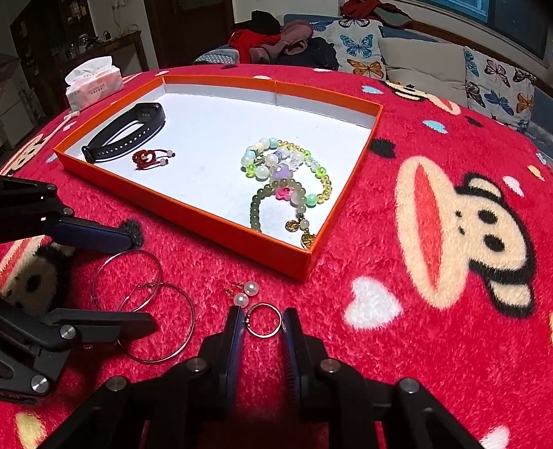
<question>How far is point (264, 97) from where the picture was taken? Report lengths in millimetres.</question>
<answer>279 mm</answer>
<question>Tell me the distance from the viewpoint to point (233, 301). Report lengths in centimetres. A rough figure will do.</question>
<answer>13 cm</answer>
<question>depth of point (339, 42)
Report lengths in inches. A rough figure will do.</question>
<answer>52 in</answer>
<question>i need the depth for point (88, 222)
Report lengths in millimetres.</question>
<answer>133 mm</answer>
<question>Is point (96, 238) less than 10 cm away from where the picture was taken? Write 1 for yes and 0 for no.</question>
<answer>0</answer>
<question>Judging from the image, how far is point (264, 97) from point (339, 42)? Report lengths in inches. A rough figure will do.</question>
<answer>59 in</answer>
